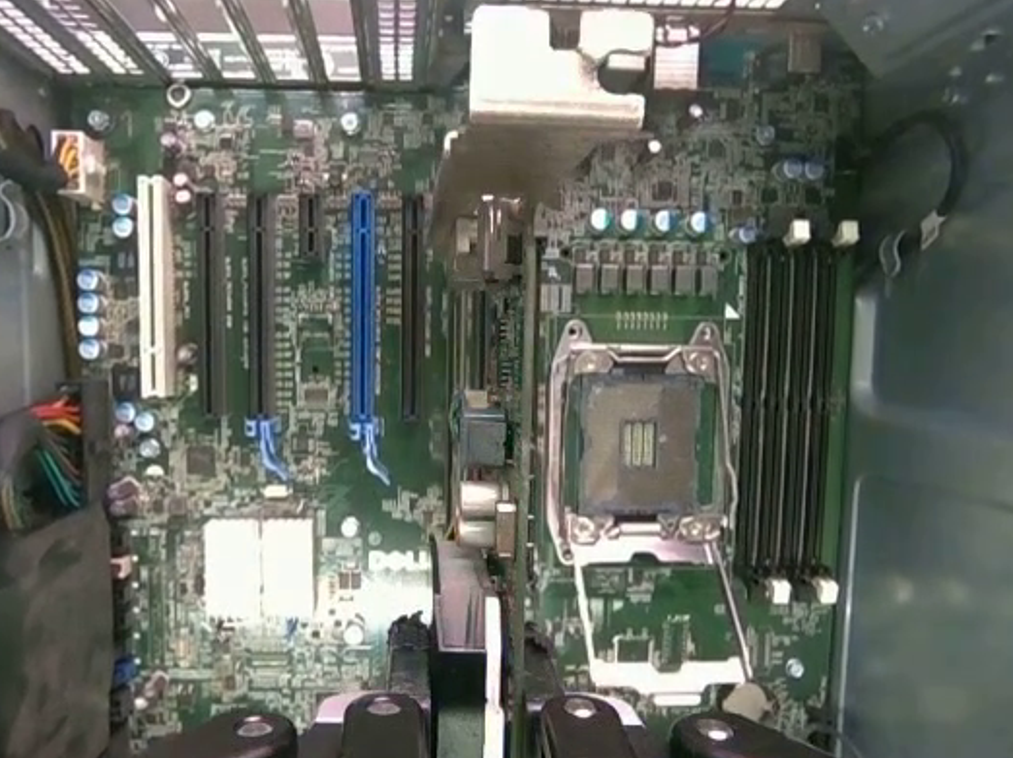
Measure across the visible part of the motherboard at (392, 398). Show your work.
Real size ~ 30.3 cm
Edges: (117, 404), (843, 389)
Size in pixels = sqrt((843 - 117)**2 + (404 - 389)**2) = 726 px
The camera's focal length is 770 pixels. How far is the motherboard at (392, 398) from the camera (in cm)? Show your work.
Depth = focal length * real size / size in pixels = 770 * 30.3 / 726 = 32.1 cm
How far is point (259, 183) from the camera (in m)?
0.309
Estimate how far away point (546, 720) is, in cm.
10.5
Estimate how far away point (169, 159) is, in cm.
30.7
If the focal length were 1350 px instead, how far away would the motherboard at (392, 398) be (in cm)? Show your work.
Depth = focal length * real size / size in pixels = 1350 * 30.3 / 726 = 56.3 cm
